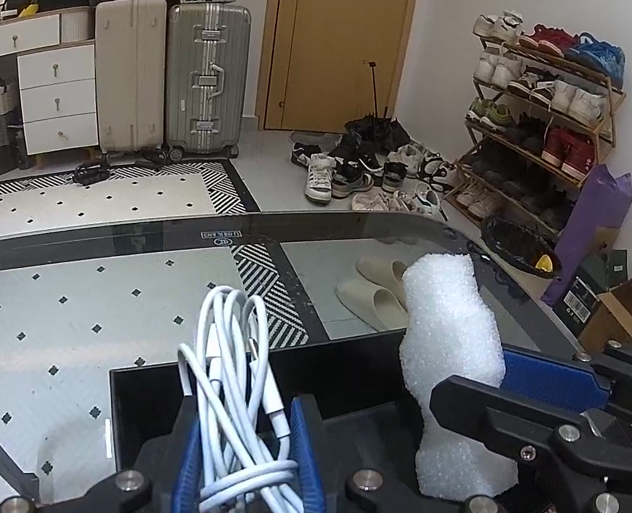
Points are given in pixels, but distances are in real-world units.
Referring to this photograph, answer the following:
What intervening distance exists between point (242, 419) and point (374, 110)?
2.532 meters

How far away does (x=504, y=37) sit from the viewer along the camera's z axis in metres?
1.301

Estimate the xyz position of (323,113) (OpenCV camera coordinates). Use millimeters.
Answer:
(72, -887, 2284)

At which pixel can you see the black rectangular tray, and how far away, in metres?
(152, 392), 0.145 metres

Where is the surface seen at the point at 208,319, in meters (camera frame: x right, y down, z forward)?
(-0.034, 0.020, 0.119)

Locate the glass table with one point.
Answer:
(2,328)

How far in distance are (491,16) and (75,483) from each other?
6.318ft

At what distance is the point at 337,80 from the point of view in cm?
218.7

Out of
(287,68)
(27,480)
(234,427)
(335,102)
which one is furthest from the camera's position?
(335,102)

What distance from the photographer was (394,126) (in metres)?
2.214

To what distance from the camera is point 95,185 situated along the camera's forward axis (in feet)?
4.353

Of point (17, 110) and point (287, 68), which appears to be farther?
point (287, 68)

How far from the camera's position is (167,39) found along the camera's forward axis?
133.8 centimetres

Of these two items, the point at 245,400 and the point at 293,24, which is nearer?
the point at 245,400

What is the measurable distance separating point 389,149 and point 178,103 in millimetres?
1157

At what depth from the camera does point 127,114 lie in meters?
1.433

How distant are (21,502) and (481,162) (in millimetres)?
1853

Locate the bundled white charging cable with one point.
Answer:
(247, 442)

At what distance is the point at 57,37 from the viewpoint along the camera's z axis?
1.105 m

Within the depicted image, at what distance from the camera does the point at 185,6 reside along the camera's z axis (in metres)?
1.284
